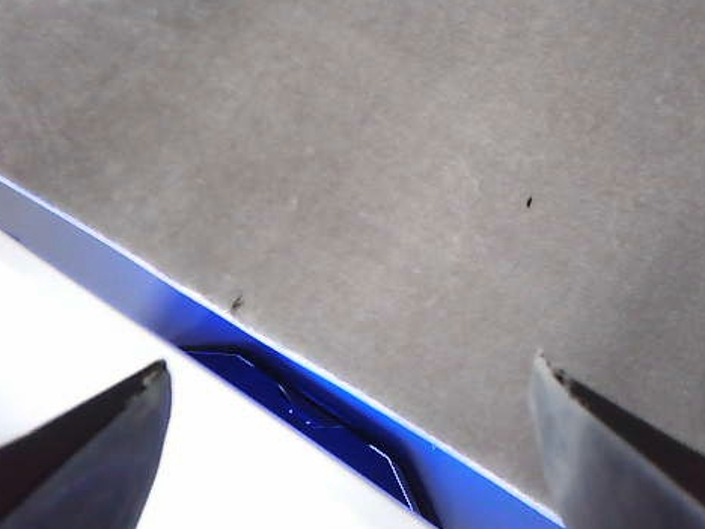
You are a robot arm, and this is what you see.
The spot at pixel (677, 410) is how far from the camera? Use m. about 0.310 metres
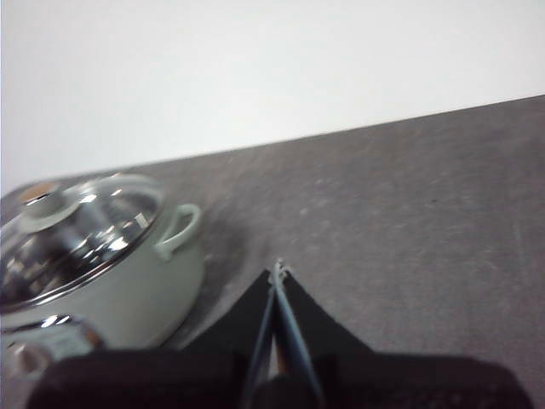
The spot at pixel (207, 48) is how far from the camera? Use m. about 0.743 metres
